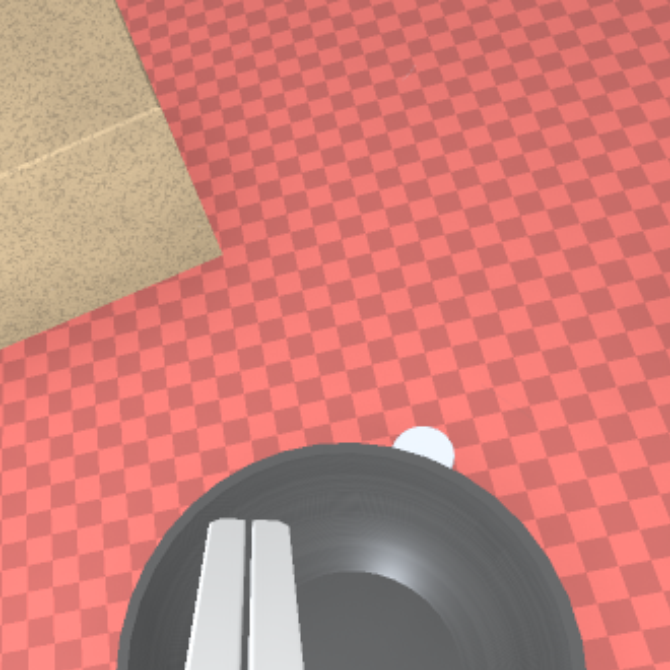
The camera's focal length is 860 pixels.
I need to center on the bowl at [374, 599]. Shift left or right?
right
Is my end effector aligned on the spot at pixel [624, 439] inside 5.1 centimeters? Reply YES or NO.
NO
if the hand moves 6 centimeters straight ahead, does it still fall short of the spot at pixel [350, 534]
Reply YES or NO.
YES
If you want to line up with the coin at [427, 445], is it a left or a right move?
right
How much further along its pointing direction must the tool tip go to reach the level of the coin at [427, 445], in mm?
112 millimeters
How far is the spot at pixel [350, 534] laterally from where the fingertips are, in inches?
right by 1.1 inches
